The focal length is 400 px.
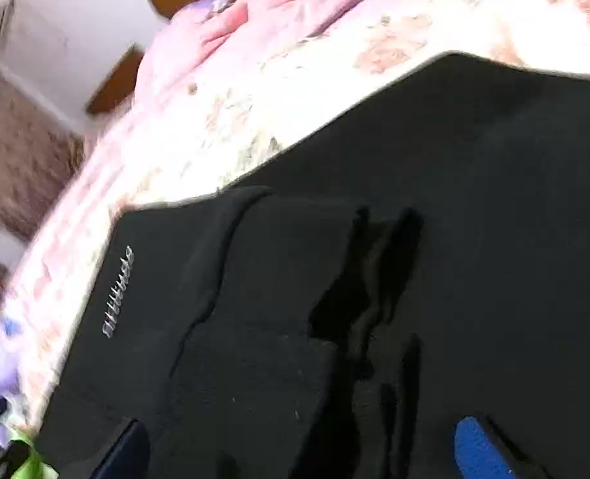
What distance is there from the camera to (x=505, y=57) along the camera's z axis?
0.216 m

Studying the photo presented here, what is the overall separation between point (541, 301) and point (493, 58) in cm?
19.2

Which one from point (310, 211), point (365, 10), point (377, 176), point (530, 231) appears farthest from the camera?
point (365, 10)

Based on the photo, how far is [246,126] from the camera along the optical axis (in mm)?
409

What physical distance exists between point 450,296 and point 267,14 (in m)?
1.366

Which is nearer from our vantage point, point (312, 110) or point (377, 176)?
point (377, 176)

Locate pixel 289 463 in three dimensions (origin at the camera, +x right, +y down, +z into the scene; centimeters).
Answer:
(-0.2, 6.8, 10.8)

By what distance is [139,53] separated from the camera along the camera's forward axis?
7.978 feet

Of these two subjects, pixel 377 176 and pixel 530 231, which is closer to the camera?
pixel 530 231

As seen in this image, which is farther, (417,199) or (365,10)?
(365,10)

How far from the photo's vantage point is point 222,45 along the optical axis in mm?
1247

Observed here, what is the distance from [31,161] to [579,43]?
380.8 centimetres

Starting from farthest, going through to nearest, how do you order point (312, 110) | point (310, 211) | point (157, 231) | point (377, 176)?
1. point (312, 110)
2. point (157, 231)
3. point (377, 176)
4. point (310, 211)

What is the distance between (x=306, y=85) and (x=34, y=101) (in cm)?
376.4

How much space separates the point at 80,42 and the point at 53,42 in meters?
0.329

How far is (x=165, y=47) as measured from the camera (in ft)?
5.044

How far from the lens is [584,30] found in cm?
18.7

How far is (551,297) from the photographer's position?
10.6cm

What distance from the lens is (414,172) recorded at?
17.9cm

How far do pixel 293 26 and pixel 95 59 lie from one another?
246.0 centimetres

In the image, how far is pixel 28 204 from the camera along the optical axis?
2.922m

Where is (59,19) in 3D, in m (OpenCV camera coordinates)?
(-1.755, -1.785, 2.309)

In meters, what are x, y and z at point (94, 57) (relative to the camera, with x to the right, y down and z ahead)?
(-1.532, -1.498, 2.596)
